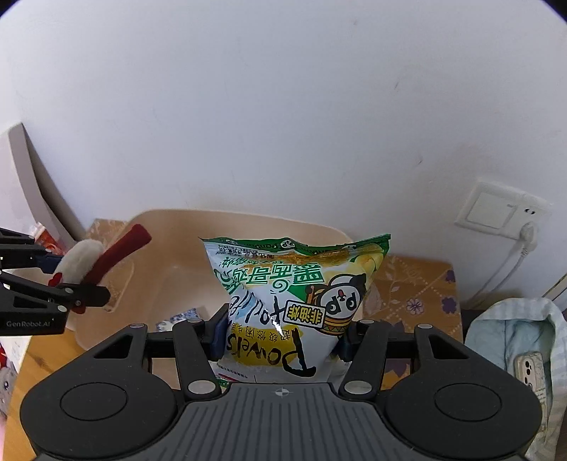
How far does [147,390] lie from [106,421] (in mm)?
14

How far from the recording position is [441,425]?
38 millimetres

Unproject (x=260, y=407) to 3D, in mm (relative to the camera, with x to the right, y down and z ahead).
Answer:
(-4, 35, 50)

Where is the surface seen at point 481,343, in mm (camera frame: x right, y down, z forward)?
(309, 146, 297)

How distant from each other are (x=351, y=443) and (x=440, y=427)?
0.020 metres

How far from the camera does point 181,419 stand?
0.044 meters

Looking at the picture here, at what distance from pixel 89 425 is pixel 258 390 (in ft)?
0.135

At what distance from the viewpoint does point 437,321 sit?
12.50 inches

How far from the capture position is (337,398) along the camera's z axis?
0.053 m

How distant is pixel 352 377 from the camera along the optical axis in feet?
0.199

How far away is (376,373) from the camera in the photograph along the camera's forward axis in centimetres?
6.1

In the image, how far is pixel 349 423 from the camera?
44 millimetres

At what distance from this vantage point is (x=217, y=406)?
0.050 metres

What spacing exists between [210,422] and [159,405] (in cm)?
1.3

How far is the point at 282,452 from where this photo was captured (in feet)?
0.124

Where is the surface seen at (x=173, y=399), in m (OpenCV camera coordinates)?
(-0.024, 0.035, 0.049)

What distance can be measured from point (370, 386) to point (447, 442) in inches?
1.03
